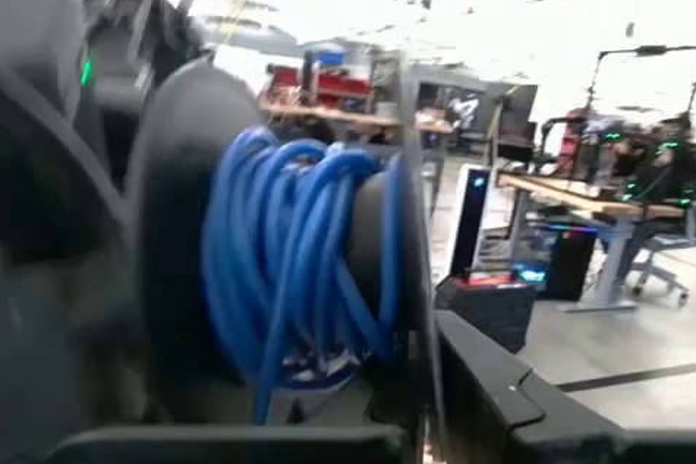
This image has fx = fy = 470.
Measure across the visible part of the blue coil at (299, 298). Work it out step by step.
True span ≈ 5.3 cm
Endpoints: (297, 388), (304, 141)
Span in pixels = √((304 - 297)² + (388 - 141)²) = 247 px
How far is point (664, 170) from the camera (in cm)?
304.5
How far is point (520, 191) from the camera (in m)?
3.577
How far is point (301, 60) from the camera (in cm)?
487.0
